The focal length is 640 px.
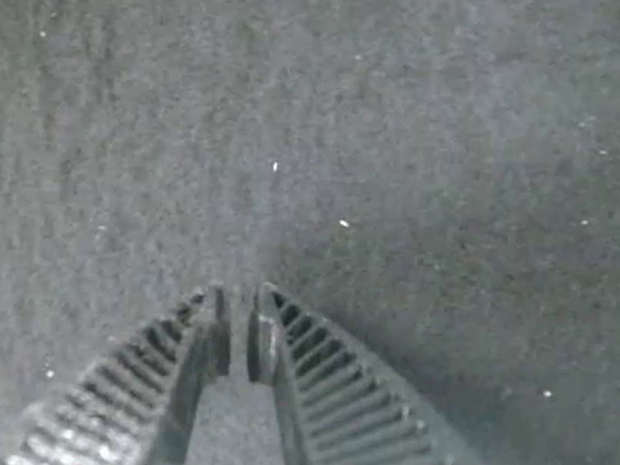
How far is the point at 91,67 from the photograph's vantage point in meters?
0.145

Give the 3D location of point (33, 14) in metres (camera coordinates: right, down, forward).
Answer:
(-0.065, -0.051, 0.146)

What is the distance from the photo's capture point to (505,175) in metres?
0.136

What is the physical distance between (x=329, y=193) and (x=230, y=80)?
0.034m

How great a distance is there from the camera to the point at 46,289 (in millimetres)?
147

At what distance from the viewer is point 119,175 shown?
0.145 m

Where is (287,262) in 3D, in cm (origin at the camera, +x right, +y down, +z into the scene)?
(-0.5, 0.7, 14.1)

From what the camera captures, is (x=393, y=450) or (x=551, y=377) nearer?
(x=393, y=450)

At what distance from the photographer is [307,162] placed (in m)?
0.140

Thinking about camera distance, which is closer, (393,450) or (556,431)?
(393,450)

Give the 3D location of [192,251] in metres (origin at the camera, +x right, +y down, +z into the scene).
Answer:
(-0.026, 0.004, 0.143)

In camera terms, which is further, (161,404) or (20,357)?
(20,357)

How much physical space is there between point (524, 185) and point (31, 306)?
113mm

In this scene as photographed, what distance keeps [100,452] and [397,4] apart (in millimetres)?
105

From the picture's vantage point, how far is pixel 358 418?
95 mm

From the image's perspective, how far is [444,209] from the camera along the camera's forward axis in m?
0.137

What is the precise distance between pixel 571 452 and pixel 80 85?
13.1cm

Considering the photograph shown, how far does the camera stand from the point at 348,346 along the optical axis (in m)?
0.108

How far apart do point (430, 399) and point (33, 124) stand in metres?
0.108

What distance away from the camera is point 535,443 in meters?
0.136
